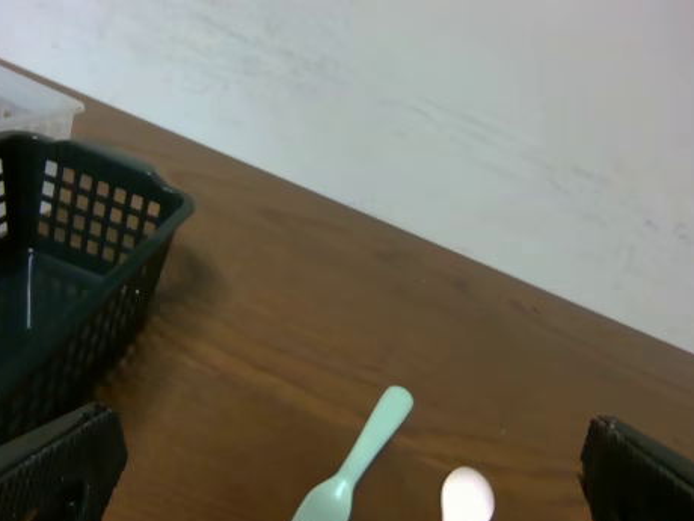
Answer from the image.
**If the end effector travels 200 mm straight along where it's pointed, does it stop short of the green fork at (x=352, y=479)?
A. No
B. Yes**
A

